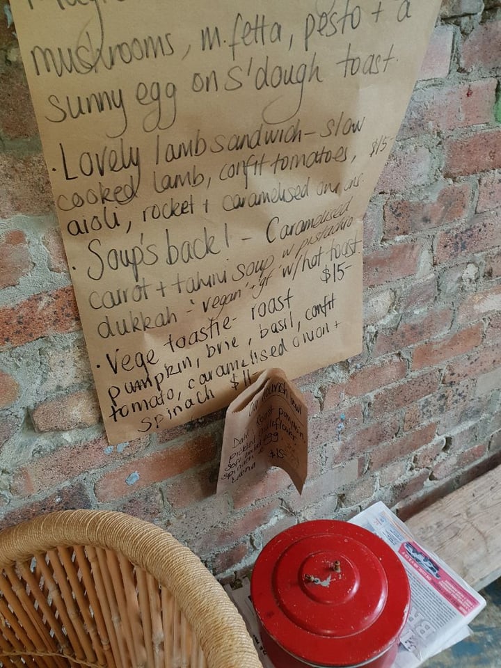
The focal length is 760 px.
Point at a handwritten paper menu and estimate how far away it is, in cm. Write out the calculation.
Location: (216, 181)
Edge pixels: (161, 428), (258, 0)
Size in pixels = sqrt((258 - 161)**2 + (428 - 0)**2) = 439 px
Real size ~ 56.9 cm
Depth = focal length * real size / size in pixels = 760 * 56.9 / 439 = 98.5 cm
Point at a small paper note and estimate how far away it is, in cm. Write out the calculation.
Location: (266, 431)
Edge pixels: (223, 491), (285, 376)
Size in pixels = sqrt((285 - 223)**2 + (491 - 376)**2) = 131 px
Real size ~ 21.2 cm
Depth = focal length * real size / size in pixels = 760 * 21.2 / 131 = 123.0 cm
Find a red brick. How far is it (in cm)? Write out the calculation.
Location: (68, 464)
Edge pixels: (12, 483), (142, 440)
Size in pixels = sqrt((142 - 12)**2 + (483 - 440)**2) = 137 px
Real size ~ 19.9 cm
Depth = focal length * real size / size in pixels = 760 * 19.9 / 137 = 110.4 cm
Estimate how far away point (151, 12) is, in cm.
85.0
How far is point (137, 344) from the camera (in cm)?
104.3
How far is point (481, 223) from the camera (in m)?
1.325
